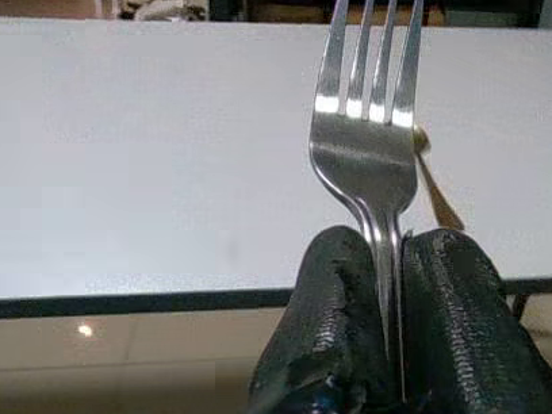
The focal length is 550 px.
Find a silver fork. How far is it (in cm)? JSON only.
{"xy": [361, 137], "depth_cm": 12.6}
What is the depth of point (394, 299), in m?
0.092
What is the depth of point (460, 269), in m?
0.079
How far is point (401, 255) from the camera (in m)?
0.094
